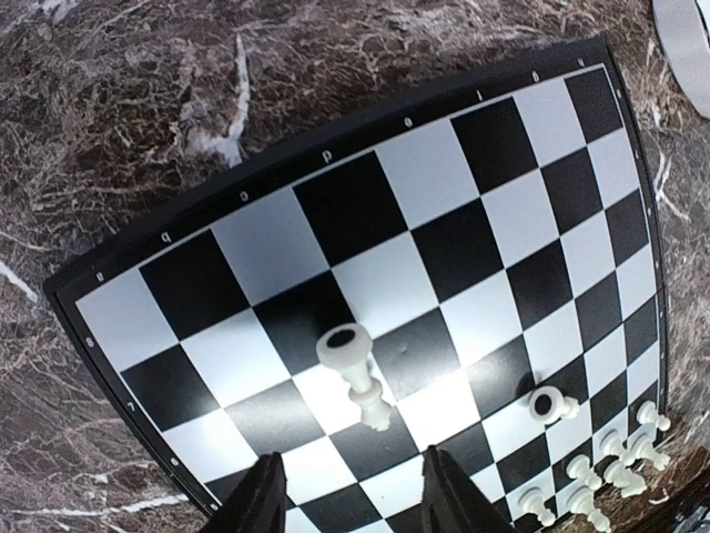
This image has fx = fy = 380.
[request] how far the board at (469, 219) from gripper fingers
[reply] approximately 97 millimeters
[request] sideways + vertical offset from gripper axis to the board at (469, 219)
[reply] 44 millimeters to the right, 47 millimeters up
